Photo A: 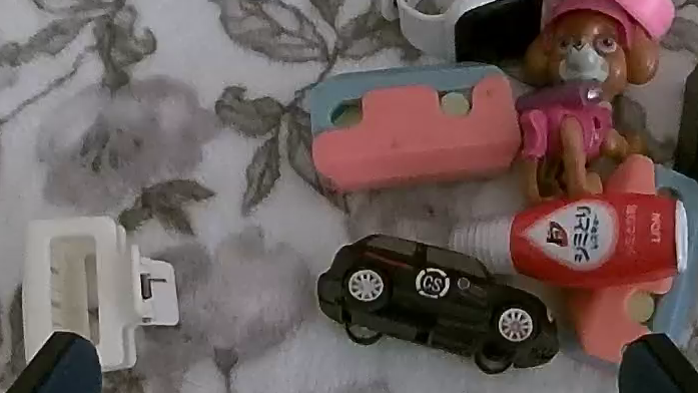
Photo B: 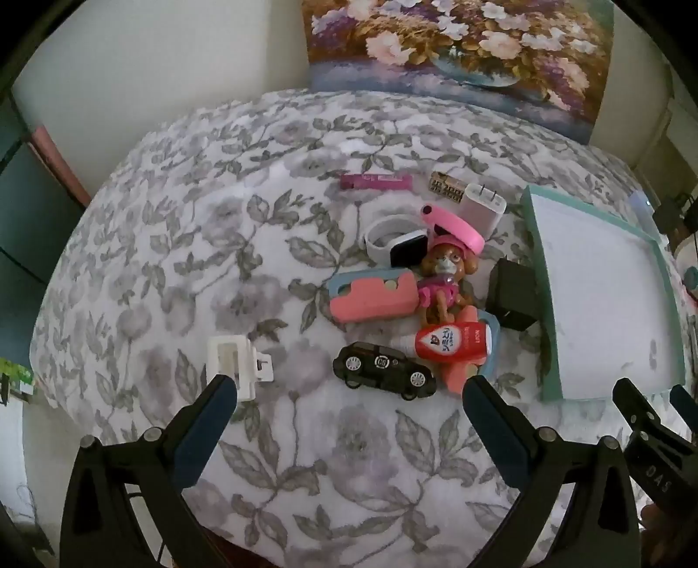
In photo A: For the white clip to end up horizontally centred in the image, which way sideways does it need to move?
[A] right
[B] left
[A]
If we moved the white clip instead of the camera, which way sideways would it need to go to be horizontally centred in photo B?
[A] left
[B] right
[B]
